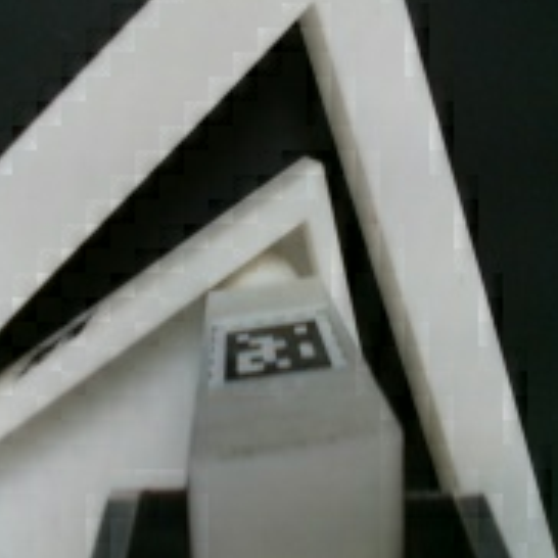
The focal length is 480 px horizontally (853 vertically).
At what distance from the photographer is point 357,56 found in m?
0.120

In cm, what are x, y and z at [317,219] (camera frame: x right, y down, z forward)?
(1.0, -0.9, 13.1)

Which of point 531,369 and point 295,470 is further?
point 531,369

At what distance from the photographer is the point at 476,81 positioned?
15.5 centimetres

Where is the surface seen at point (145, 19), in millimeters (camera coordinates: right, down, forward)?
(-32, -34, 113)

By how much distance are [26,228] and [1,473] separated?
59 millimetres

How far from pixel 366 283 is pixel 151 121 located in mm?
74

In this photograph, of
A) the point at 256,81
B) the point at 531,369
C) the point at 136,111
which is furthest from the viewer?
the point at 531,369

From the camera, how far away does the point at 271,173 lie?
0.491ft

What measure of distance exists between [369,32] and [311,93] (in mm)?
32

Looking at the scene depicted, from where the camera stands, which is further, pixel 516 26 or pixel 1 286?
pixel 516 26

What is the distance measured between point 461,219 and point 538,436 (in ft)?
0.240

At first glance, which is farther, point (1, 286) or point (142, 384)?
point (142, 384)

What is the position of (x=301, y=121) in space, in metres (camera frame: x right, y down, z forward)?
(0.007, -0.027, 0.149)

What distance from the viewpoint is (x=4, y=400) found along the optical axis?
0.123m

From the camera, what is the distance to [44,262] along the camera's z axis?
0.384ft

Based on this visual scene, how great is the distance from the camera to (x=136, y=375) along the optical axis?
0.151 meters

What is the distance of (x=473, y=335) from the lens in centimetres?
13.3

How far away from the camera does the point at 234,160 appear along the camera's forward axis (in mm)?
148

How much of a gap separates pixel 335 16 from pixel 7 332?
110 mm

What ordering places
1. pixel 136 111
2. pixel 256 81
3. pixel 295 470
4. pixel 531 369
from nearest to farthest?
pixel 295 470
pixel 136 111
pixel 256 81
pixel 531 369

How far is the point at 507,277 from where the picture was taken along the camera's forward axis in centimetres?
16.4
